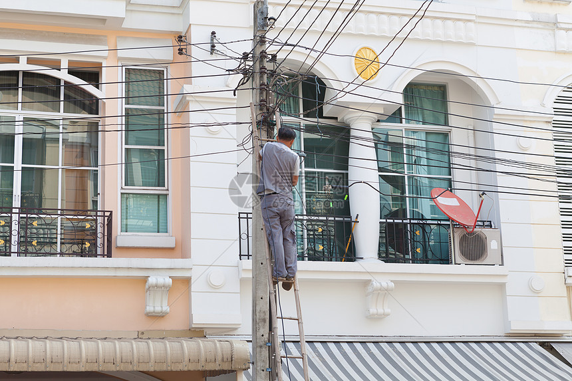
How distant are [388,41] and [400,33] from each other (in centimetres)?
24

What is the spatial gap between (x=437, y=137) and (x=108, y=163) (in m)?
5.22

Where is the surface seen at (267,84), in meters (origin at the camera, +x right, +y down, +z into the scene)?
(-0.21, -1.15, 9.28)

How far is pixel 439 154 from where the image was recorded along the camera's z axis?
44.2ft

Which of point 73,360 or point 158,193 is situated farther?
point 158,193

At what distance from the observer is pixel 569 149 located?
522 inches

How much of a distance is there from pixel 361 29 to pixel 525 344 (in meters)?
5.19

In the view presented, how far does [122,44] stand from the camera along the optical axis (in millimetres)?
12352

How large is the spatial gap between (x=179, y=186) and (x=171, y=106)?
1198 mm

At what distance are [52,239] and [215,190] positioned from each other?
2.33 metres

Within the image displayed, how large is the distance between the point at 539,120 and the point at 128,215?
6328mm

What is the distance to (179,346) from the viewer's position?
10141 mm

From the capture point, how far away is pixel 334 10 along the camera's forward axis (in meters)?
12.6

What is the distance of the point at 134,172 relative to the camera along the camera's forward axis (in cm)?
1225

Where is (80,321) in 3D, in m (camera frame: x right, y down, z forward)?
(-2.66, 1.70, 11.02)

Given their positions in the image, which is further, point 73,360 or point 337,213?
point 337,213

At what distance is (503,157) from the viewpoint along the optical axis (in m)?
12.8

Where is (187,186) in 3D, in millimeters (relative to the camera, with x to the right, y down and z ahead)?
(-1363, -55, 11758)

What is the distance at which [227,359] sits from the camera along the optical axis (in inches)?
401

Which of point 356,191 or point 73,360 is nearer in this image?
point 73,360

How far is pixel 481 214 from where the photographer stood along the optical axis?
13.0m
